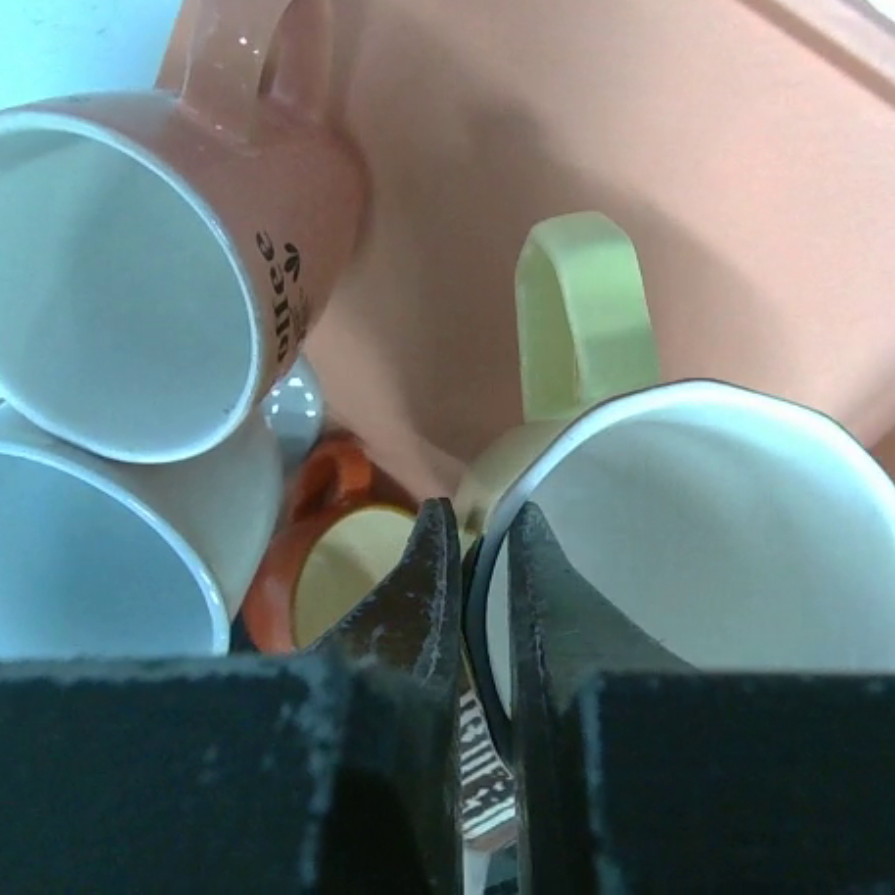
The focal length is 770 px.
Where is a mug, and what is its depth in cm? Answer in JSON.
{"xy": [141, 249], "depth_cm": 15.4}
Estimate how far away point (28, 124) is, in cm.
12.8
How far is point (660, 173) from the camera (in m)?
0.197
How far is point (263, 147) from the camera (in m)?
0.150
